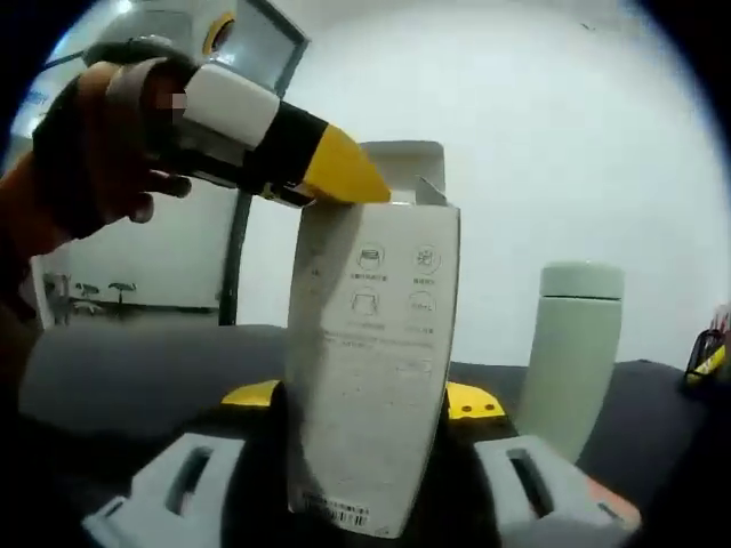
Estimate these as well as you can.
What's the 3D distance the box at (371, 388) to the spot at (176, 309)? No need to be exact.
About 858 mm.

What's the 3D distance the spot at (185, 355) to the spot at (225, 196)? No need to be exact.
About 691 mm.

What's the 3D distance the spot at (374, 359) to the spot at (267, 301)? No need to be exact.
About 767 mm.

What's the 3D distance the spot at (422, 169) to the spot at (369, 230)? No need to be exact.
About 81 mm.

